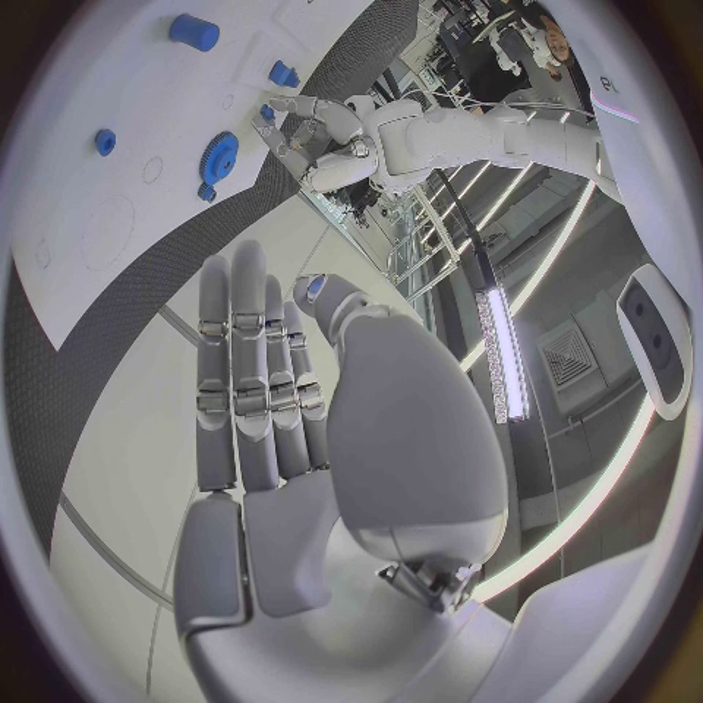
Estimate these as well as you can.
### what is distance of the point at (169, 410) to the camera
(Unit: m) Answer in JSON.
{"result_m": 0.809}

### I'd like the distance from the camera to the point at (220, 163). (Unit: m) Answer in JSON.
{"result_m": 0.174}

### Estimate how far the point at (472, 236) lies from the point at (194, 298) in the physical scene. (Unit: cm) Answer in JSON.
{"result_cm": 132.9}

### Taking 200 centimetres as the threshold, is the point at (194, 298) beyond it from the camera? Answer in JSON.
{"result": false}

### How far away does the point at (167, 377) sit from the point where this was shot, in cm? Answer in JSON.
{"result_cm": 80.2}

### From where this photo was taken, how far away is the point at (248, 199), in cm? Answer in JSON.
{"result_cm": 36.5}

